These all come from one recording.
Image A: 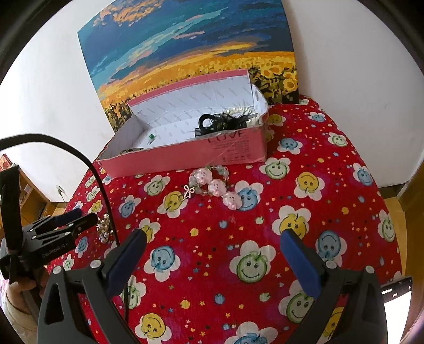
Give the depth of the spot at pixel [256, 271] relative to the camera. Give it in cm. 12.1 cm
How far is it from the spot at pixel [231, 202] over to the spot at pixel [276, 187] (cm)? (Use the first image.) 5.4 cm
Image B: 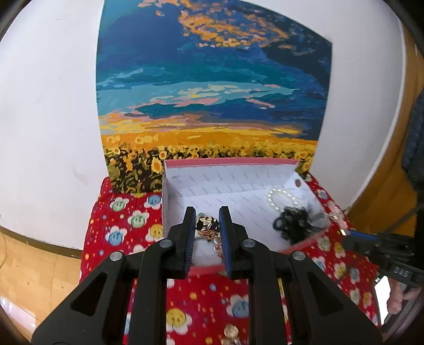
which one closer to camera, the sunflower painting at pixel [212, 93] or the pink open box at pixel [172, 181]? the sunflower painting
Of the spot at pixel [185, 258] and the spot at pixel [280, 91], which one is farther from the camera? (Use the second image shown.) the spot at pixel [280, 91]
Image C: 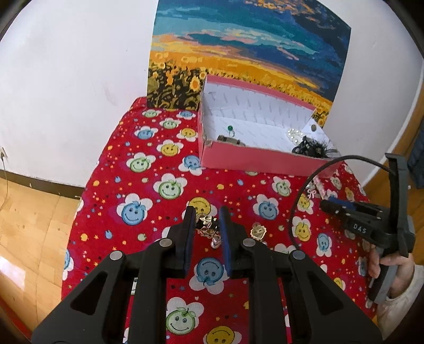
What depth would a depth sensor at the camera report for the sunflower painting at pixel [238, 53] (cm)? 27.7 cm
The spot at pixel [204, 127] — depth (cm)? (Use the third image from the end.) 21.6 cm
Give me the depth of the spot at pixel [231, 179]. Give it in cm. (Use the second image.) 32.8 cm
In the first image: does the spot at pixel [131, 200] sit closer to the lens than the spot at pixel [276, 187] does no
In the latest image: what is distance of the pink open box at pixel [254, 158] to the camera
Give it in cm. 22.1 cm
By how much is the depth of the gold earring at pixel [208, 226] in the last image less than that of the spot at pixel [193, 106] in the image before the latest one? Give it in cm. 14.0 cm
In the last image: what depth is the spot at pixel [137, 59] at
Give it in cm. 30.3 cm
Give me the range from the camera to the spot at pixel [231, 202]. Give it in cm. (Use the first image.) 16.9 cm
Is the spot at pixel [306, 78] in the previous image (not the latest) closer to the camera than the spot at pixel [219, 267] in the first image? no
